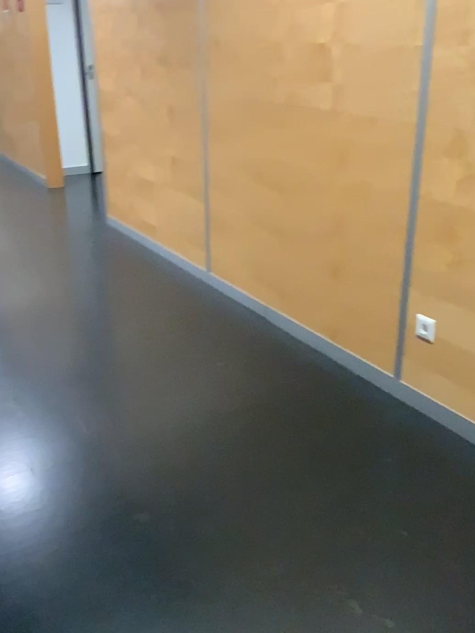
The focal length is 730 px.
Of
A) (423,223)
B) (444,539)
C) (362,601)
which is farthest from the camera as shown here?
(423,223)

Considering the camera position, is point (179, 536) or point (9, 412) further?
point (9, 412)

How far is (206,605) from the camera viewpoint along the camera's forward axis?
190cm

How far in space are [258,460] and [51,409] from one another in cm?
91

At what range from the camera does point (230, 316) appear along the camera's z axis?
12.6 ft

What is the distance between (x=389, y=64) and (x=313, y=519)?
1.60m

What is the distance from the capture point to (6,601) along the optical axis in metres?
1.91

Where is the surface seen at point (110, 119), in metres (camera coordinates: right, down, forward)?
(-0.87, -1.34, 4.98)

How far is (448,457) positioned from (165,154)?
2606 mm

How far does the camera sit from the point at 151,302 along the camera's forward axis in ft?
13.2

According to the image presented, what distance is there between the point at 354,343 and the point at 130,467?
45.4 inches

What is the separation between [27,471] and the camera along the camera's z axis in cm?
249

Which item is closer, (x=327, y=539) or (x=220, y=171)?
(x=327, y=539)

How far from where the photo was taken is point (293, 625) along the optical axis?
1831 mm

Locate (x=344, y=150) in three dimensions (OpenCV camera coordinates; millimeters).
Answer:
(428, -663, 2943)

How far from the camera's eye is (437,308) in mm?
2655

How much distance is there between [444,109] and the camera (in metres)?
2.44

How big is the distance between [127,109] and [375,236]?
2467 millimetres

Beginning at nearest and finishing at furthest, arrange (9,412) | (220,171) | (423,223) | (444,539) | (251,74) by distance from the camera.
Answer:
(444,539), (423,223), (9,412), (251,74), (220,171)

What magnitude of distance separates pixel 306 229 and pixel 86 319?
4.21ft

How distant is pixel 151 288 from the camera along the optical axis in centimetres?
425

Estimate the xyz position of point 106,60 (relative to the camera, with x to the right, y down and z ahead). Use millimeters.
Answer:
(-871, -1701, 4868)

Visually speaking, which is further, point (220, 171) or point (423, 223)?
point (220, 171)
